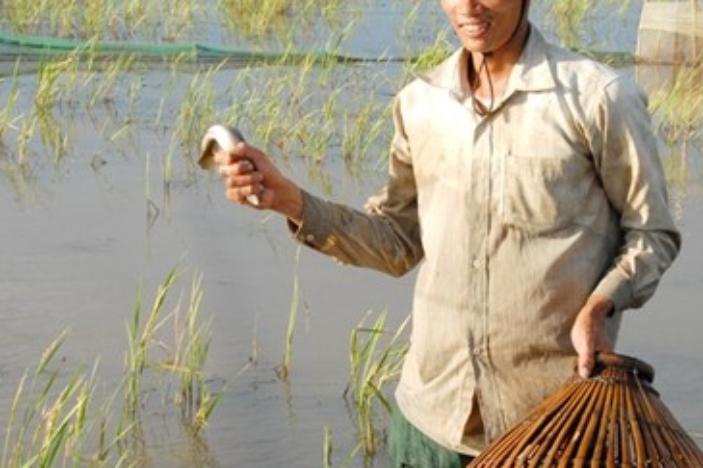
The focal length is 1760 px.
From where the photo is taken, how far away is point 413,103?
9.06ft

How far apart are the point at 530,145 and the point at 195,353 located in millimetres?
1619

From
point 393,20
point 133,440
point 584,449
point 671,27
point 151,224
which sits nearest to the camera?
point 584,449

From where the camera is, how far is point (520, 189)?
8.68 feet

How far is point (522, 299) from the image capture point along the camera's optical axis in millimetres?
2686

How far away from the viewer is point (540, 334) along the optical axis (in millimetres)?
2693

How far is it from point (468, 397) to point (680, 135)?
15.9 feet

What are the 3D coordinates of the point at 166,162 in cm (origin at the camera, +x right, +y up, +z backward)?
(-66, 26, -638)

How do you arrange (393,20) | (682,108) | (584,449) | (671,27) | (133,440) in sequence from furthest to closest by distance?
(393,20)
(671,27)
(682,108)
(133,440)
(584,449)

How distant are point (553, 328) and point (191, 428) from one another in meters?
1.46

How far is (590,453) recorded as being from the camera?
2526 mm

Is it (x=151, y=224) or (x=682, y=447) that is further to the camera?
(x=151, y=224)

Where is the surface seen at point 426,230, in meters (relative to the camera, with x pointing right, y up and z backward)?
(0.12, 0.01, -2.79)

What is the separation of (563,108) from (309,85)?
19.4ft

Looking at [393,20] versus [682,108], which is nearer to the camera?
[682,108]

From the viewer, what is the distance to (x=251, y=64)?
8.79m

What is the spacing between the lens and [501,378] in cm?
273

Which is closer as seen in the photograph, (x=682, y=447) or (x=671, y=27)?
(x=682, y=447)

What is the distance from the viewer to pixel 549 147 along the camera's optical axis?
2.61 metres

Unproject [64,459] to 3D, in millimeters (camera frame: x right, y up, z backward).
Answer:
(-579, -456, -3584)

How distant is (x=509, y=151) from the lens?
2.64 metres

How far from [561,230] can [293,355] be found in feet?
6.14

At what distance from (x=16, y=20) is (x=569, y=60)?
24.6ft
